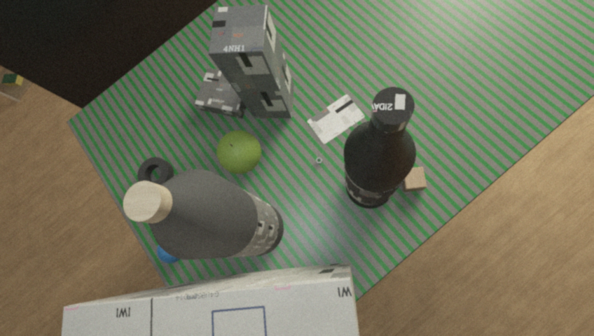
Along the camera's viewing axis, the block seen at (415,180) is 0.48 meters out.
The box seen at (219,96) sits 0.57 meters from the camera.
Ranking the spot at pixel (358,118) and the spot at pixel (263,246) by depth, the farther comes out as the spot at pixel (358,118).
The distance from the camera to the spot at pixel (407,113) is 0.23 meters.
